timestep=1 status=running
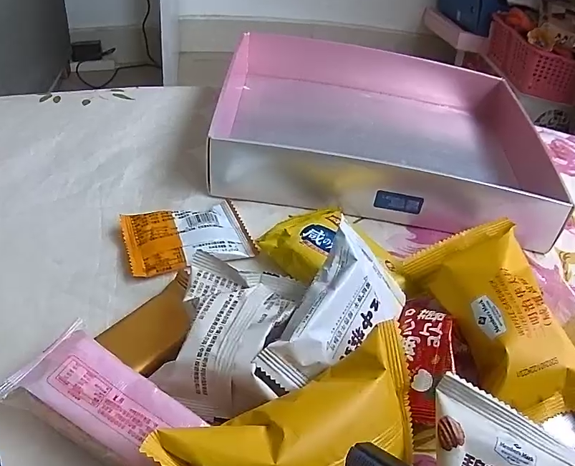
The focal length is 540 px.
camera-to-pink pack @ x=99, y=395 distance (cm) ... 20.3
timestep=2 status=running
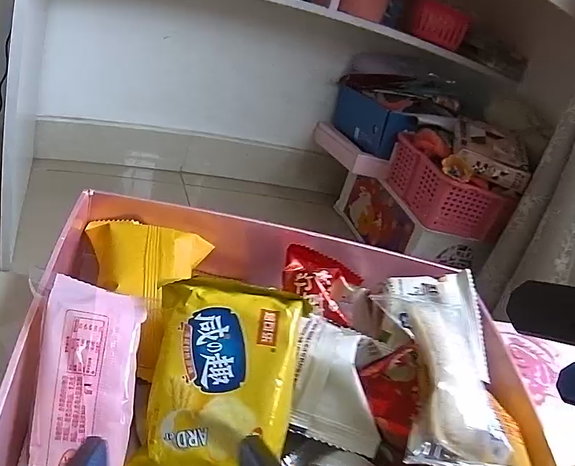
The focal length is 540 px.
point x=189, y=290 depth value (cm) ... 21.1
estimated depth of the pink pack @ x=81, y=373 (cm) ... 17.8
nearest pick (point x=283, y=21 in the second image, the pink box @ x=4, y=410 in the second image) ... pink box @ x=4, y=410 in the second image
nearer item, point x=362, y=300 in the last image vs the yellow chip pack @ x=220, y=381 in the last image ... yellow chip pack @ x=220, y=381 in the last image
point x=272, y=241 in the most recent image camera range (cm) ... 31.9
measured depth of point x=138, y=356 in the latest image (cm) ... 20.2
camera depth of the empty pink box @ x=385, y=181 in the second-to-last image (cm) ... 33.4
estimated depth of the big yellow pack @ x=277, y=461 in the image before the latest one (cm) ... 17.3
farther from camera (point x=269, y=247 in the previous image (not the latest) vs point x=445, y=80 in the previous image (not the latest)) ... point x=445, y=80 in the previous image (not the latest)
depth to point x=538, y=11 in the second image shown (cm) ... 99.9
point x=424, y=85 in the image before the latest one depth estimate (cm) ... 48.7
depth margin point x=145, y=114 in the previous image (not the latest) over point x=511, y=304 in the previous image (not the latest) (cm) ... 17.6
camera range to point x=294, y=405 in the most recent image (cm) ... 21.5
